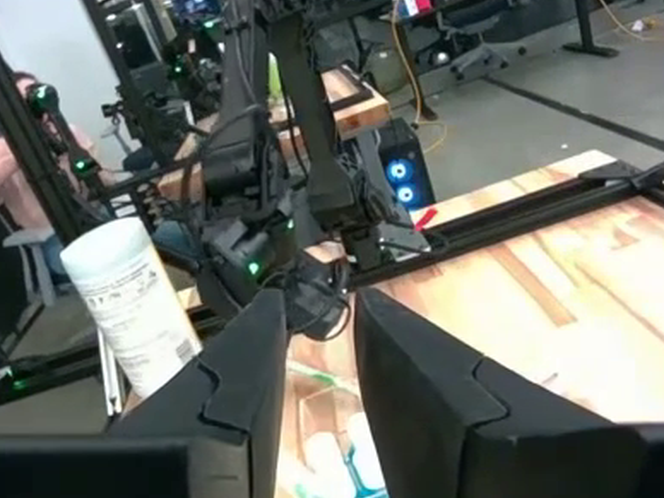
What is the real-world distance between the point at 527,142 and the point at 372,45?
1815 mm

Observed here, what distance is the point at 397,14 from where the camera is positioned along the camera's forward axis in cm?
365.7

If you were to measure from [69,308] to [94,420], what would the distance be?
2.551 metres

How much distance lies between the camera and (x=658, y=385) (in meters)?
0.493

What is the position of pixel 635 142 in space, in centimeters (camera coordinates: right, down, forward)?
(138.8, -49.2, 267.2)

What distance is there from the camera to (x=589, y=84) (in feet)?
11.568

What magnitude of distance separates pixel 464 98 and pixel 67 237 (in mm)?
3826

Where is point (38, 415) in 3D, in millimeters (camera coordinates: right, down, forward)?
(-417, 236, 757)

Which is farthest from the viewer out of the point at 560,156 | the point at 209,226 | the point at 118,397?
the point at 560,156

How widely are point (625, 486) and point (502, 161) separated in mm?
3084

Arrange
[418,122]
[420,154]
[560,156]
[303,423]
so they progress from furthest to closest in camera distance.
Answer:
[418,122] → [560,156] → [420,154] → [303,423]

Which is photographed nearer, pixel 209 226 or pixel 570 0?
pixel 209 226

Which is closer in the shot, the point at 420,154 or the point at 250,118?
the point at 250,118

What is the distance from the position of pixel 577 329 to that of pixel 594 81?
11.282ft

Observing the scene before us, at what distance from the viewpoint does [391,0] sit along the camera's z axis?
3811 millimetres

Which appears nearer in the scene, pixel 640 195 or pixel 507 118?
pixel 640 195

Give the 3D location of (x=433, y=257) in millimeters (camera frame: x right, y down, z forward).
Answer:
(134, 10, 764)

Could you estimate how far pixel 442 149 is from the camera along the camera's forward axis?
3385 mm

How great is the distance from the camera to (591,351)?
21.63 inches

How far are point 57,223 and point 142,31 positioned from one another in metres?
3.399

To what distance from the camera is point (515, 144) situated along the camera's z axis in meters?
3.109

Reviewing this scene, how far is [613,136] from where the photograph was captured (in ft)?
9.233

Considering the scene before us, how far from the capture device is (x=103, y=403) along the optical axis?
731 millimetres
